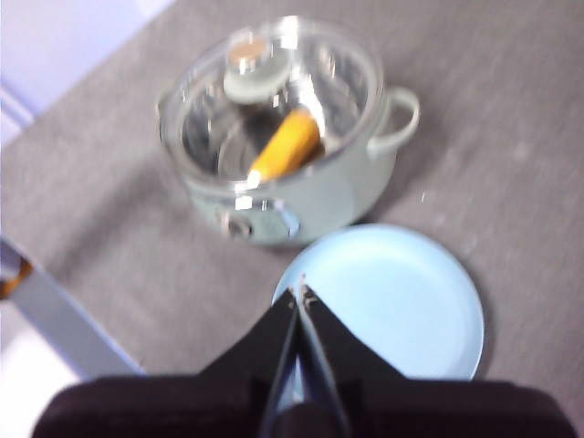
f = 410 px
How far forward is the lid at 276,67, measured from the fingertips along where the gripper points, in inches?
~11.8 inches.
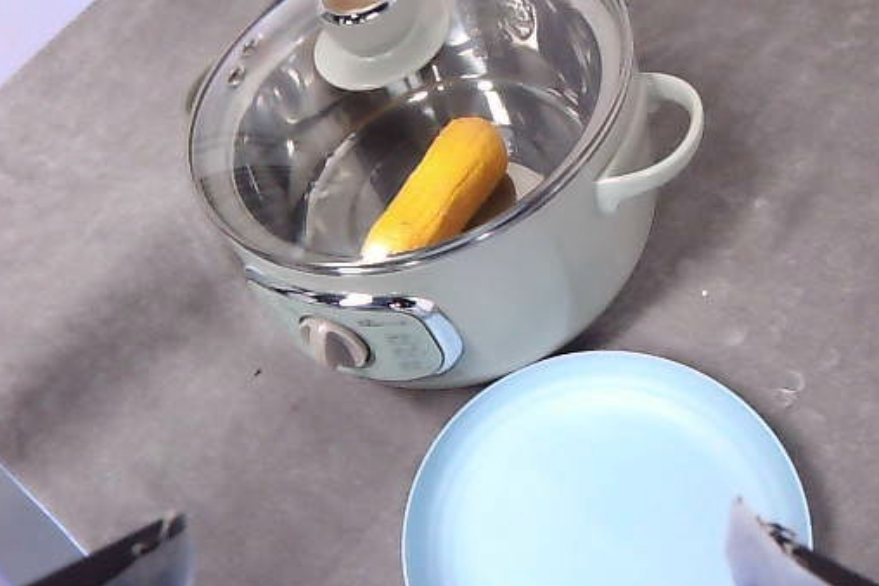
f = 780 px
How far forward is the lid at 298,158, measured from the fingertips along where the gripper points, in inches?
~15.3 inches.
